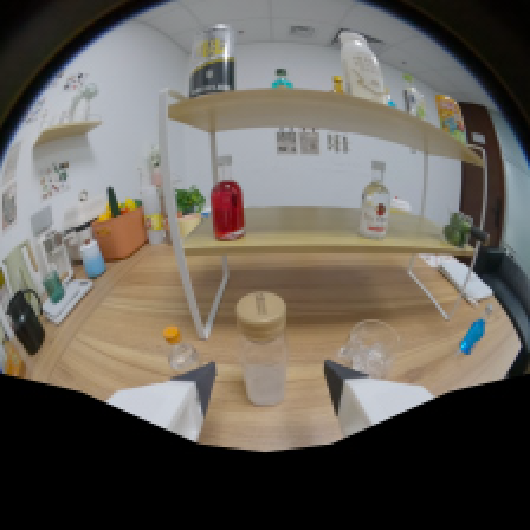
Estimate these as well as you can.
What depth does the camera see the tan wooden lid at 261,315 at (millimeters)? Close to 145 millimeters.
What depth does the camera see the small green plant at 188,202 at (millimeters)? Close to 1292 millimeters.
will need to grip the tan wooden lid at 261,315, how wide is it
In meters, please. About 0.034 meters.
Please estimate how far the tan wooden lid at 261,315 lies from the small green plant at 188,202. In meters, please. Roughly 1.345 meters in a straight line.
